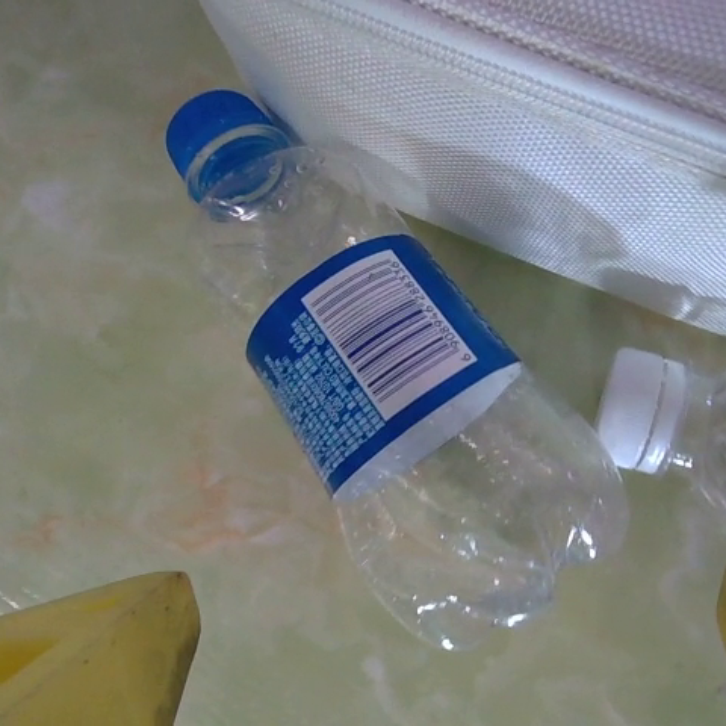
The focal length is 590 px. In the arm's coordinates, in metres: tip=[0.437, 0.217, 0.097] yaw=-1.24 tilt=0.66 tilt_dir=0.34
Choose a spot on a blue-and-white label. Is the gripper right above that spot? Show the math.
Blue-and-white label: at (398, 410)
Spot straight below the gripper: (457, 572)
Offset right in the picture ≈ -0.012 m
Offset up in the picture ≈ 0.034 m
Picture right, in the arm's axes = (cos(yaw), sin(yaw)) = (cos(-1.24), sin(-1.24)) = (0.325, -0.946)
Picture up, in the arm's axes = (-sin(yaw), cos(yaw)) = (0.946, 0.325)
Move = offset right × picture right + offset up × picture up = -0.012 × (0.325, -0.946) + 0.034 × (0.946, 0.325) = (0.028, 0.022) m
Target = tip + move = (0.437, 0.217) + (0.028, 0.022) = (0.465, 0.239) m
Distance to move = √(0.028² + 0.022²) = 0.036 m
Lined up (within 0.02 m)? 0.036 ≥ 0.02, so no
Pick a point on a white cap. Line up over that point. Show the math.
White cap: at (642, 412)
Spot straight below the gripper: (457, 572)
Offset right in the picture ≈ 0.047 m
Offset up in the picture ≈ 0.036 m
Picture right, in the arm's axes = (cos(yaw), sin(yaw)) = (cos(-1.24), sin(-1.24)) = (0.325, -0.946)
Picture up, in the arm's axes = (-sin(yaw), cos(yaw)) = (0.946, 0.325)
Move = offset right × picture right + offset up × picture up = 0.047 × (0.325, -0.946) + 0.036 × (0.946, 0.325) = (0.049, -0.033) m
Target = tip + move = (0.437, 0.217) + (0.049, -0.033) = (0.486, 0.184) m
Distance to move = √(0.049² + (-0.033)²) = 0.059 m
Lined up before the move (within 0.02 m)? 0.059 ≥ 0.02, so no
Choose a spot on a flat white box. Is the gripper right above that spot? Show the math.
Flat white box: at (639, 168)
Spot straight below the gripper: (457, 572)
Offset right in the picture ≈ 0.038 m
Offset up in the picture ≈ 0.077 m
Picture right, in the arm's axes = (cos(yaw), sin(yaw)) = (cos(-1.24), sin(-1.24)) = (0.325, -0.946)
Picture up, in the arm's axes = (-sin(yaw), cos(yaw)) = (0.946, 0.325)
Move = offset right × picture right + offset up × picture up = 0.038 × (0.325, -0.946) + 0.077 × (0.946, 0.325) = (0.085, -0.011) m
Target = tip + move = (0.437, 0.217) + (0.085, -0.011) = (0.522, 0.206) m
Distance to move = √(0.085² + (-0.011)²) = 0.086 m
Lined up (within 0.02 m)? 0.086 ≥ 0.02, so no
